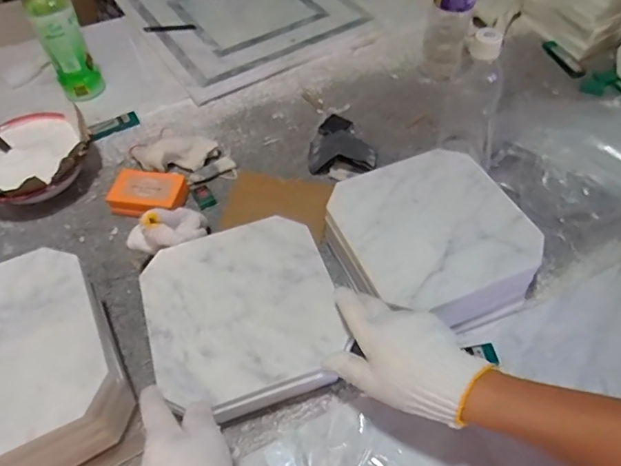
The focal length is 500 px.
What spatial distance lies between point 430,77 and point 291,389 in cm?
61.8

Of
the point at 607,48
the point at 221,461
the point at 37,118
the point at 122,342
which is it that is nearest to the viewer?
the point at 221,461

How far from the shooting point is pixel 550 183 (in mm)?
686

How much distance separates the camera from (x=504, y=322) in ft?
1.889

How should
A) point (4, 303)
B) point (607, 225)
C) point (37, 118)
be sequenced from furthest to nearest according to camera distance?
1. point (37, 118)
2. point (607, 225)
3. point (4, 303)

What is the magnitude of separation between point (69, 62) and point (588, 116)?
804mm

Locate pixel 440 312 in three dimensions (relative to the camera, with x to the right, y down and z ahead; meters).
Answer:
(0.132, 0.081, 0.510)

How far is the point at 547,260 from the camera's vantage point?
627 millimetres

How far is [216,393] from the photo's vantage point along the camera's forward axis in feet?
1.576

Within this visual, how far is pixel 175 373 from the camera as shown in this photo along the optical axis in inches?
19.42

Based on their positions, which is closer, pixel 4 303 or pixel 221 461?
pixel 221 461

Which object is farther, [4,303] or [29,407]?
[4,303]

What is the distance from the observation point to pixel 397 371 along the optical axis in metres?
0.424

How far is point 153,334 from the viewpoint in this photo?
0.523 meters

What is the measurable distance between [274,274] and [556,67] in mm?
651

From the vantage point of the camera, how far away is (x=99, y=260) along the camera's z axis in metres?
0.651

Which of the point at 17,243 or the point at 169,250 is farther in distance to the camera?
the point at 17,243

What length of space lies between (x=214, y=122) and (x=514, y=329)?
0.542 m

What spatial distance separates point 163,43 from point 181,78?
124 mm

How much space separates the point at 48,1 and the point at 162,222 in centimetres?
42.2

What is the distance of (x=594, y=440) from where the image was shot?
1.175 feet

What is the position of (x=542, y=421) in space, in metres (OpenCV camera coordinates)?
(0.173, 0.141, 0.375)

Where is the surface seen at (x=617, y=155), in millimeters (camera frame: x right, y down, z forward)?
(439, -111, 717)
